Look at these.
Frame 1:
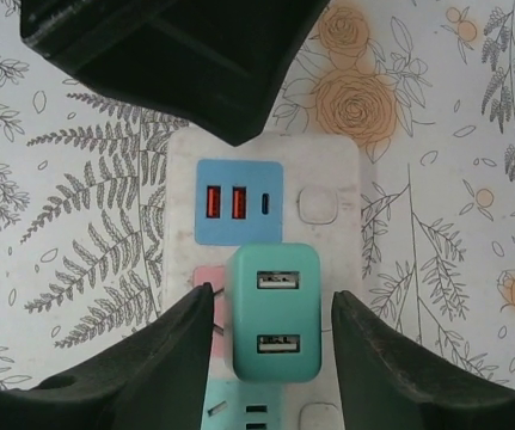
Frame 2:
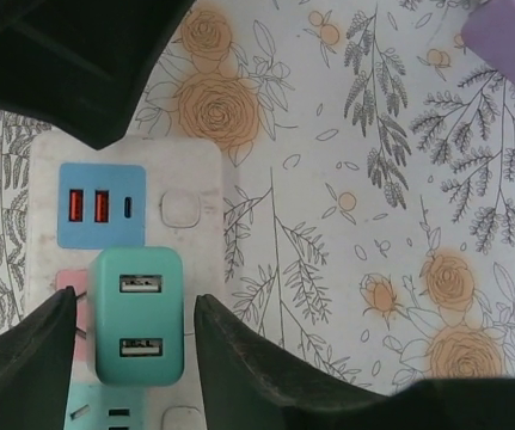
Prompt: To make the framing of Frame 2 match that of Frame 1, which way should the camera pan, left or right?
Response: left

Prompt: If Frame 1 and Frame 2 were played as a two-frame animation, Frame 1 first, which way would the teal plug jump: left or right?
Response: left

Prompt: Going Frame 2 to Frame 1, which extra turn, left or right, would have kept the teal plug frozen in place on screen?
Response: right

